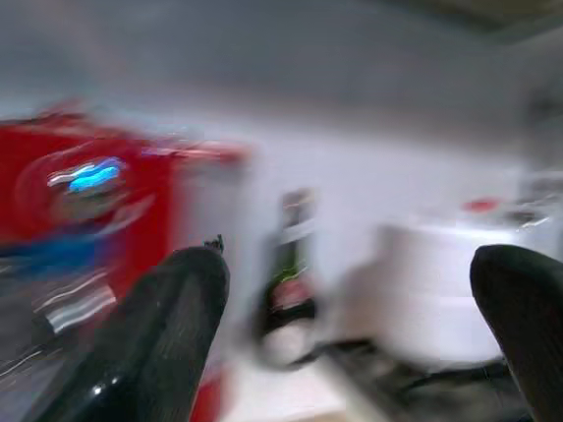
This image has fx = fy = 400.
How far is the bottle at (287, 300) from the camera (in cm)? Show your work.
Real span ~ 23.7 cm
Edge pixels: (286, 369), (291, 192)
Span in the image = sqrt((291 - 286)**2 + (369 - 192)**2) = 177 px
Depth = focal length * real span / span in the image = 400 * 23.7 / 177 = 53.6 cm
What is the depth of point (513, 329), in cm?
8.3
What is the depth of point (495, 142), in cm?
81.2
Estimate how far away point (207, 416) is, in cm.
38.6
